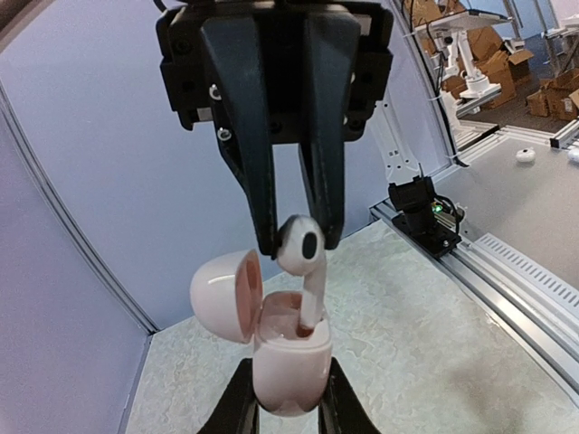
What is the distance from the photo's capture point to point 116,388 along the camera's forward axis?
1.880 ft

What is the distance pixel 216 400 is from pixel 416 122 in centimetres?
79.5

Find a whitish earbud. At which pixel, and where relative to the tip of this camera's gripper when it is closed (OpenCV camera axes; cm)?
(305,258), offset (0.4, -4.1, -1.8)

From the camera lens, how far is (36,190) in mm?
634

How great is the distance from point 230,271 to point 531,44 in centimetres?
541.4

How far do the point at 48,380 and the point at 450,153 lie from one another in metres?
1.112

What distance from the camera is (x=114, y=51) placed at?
0.597 m

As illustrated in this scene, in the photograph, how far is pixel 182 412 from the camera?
472 millimetres

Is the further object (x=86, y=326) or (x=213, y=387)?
(x=86, y=326)

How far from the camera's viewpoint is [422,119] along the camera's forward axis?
2.453ft

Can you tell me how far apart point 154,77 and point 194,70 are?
643 millimetres

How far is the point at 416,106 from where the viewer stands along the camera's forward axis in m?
0.733

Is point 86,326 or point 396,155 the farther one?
point 86,326

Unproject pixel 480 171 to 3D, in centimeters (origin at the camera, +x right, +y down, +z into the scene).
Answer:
(50.5, -10.7, 68.7)

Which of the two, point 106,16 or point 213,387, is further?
point 106,16

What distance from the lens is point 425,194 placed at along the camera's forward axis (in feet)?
1.768

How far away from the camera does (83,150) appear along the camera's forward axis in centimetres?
66.4

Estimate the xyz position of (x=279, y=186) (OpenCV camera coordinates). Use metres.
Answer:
(-0.018, -0.064, 0.763)

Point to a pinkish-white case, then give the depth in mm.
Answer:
(289, 357), 65 mm
